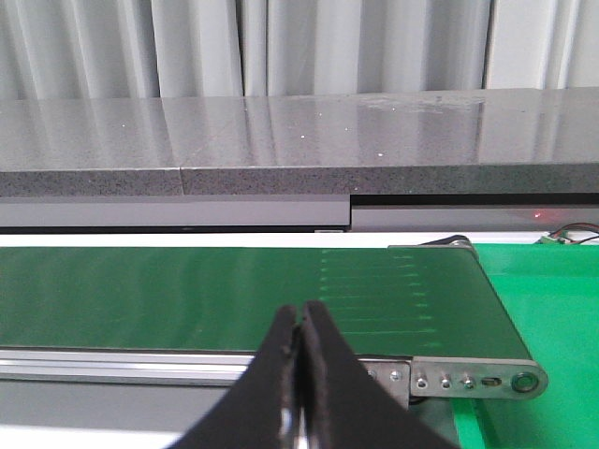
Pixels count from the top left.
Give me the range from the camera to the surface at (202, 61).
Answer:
It's 114.3 centimetres away.
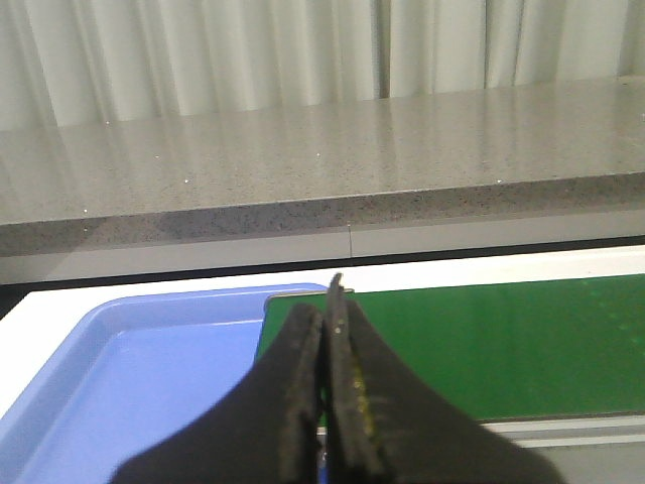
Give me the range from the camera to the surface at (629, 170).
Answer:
It's 57.9 centimetres away.
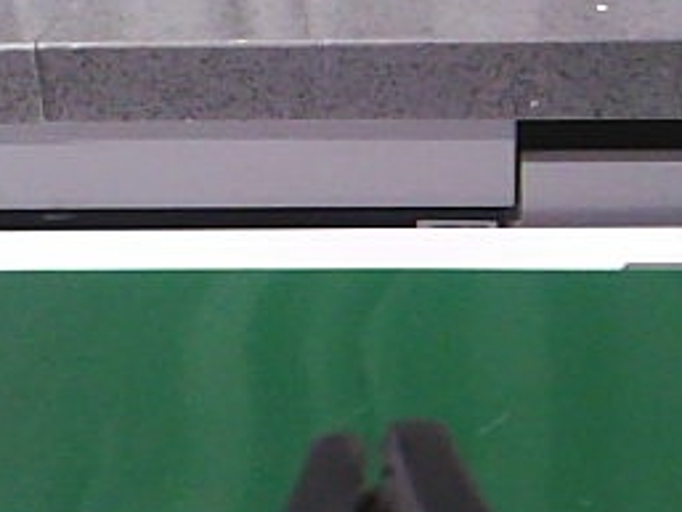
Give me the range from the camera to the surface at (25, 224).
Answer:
It's 65.5 centimetres away.
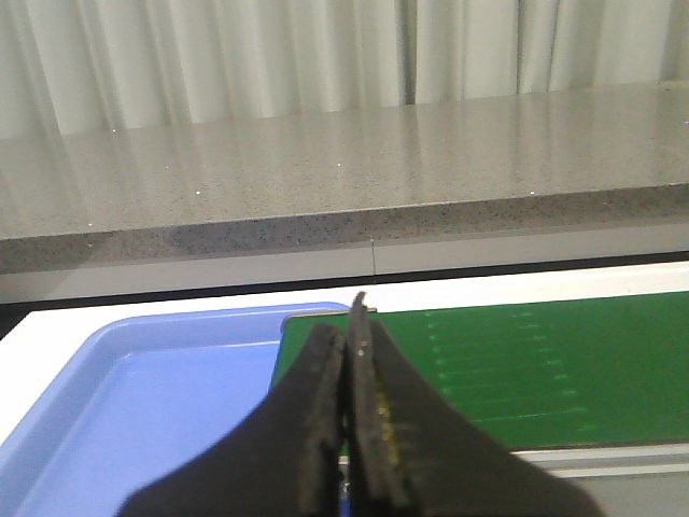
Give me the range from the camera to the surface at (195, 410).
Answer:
It's 44.1 centimetres away.
